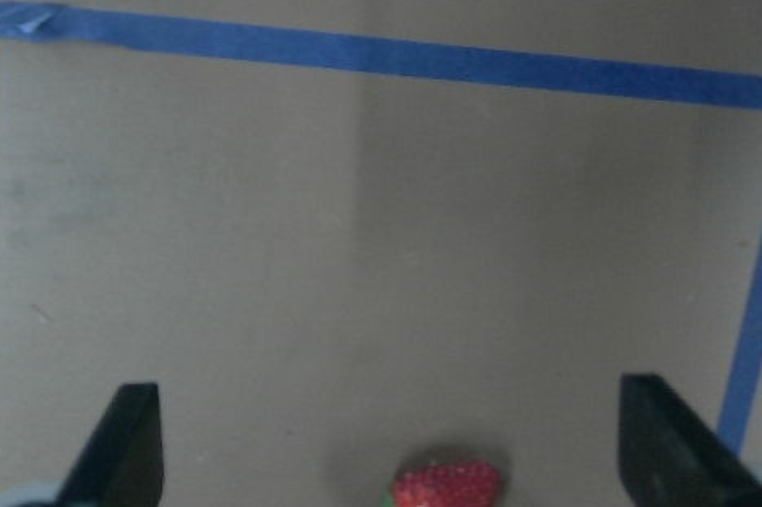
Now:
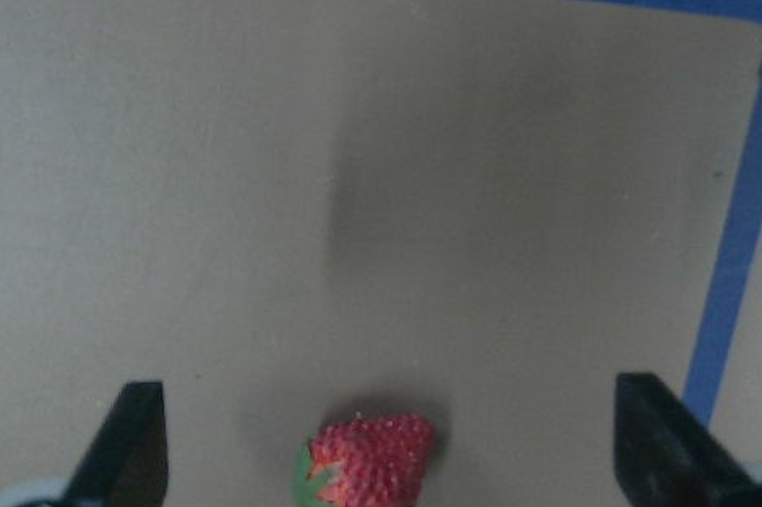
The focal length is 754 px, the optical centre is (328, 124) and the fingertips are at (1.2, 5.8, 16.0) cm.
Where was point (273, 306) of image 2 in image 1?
[357, 368]
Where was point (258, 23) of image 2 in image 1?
[348, 123]
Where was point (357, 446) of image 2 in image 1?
[436, 491]
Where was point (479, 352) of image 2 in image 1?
[537, 404]
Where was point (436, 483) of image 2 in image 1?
out of view
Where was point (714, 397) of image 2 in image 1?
[741, 437]
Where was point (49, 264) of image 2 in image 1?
[160, 337]
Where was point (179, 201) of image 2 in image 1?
[276, 279]
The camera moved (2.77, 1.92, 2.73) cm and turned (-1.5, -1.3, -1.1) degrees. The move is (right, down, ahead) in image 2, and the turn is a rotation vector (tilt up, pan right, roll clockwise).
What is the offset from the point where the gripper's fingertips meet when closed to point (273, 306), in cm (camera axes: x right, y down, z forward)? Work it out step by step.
In image 1: (357, 368)
Lens distortion: small
Without the rotation = (357, 368) rotated by (1.5, 1.3, 1.1) degrees = (369, 347)
Shift in x = 369 - 273 = 96 px
Pixels from centre = 369 - 328 = 41 px
Depth = (focal length * move right - pixels from centre * move ahead) / shift = (754 * 2.77 - 41 * 2.73) / 96 = (2088.58 - 111.93) / 96 = 1976.65 / 96 = 20.6 cm
Right of the camera = (x - centre x) * depth / focal length = (273 - 328) * 20.6 / 754 = -1.5 cm
Down from the camera = (y - centre y) * depth / focal length = (306 - 124) * 20.6 / 754 = 5.0 cm
From the fingertips = (right, down, depth) - fingertips = (-1.5, 5.0, 20.6) - (1.2, 5.8, 16.0) = (-2.7, -0.8, 4.6) cm
Would the fingertips close on that exact spot? no
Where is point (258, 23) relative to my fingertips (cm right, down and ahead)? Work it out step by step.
In image 1: (348, 123)
Lens distortion: small
Without the rotation = (348, 123) rotated by (1.5, 1.3, 1.1) degrees = (365, 104)
Shift in x = 365 - 258 = 107 px
Pixels from centre = 365 - 328 = 37 px
Depth = (focal length * move right - pixels from centre * move ahead) / shift = (754 * 2.77 - 37 * 2.73) / 107 = (2088.58 - 101.01) / 107 = 1987.57 / 107 = 18.6 cm
Right of the camera = (x - centre x) * depth / focal length = (258 - 328) * 18.6 / 754 = -1.7 cm
Down from the camera = (y - centre y) * depth / focal length = (23 - 124) * 18.6 / 754 = -2.5 cm
From the fingertips = (right, down, depth) - fingertips = (-1.7, -2.5, 18.6) - (1.2, 5.8, 16.0) = (-2.9, -8.3, 2.6) cm
Would the fingertips close on that exact spot? no
